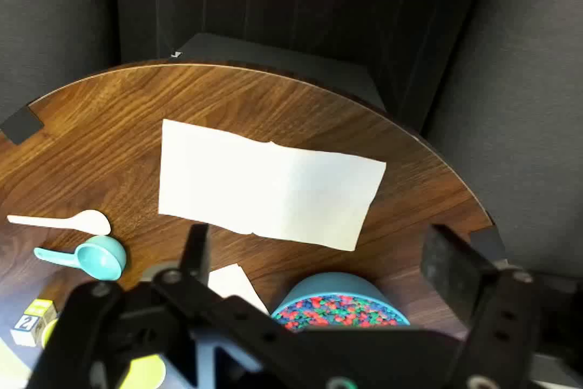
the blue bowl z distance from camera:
44 cm
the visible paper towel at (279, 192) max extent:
23 cm
